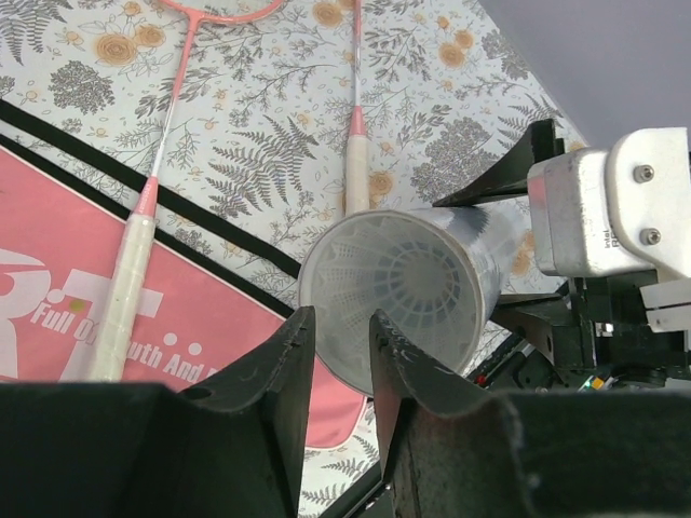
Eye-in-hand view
If the gripper moved left, as seen from its wrist camera, would that carry it toward the white-wrapped racket handle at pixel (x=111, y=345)?
Answer:
Yes
On a centred gripper, which side is a bumper pad against the white-wrapped racket handle least needed, right or left?
Answer:
Right
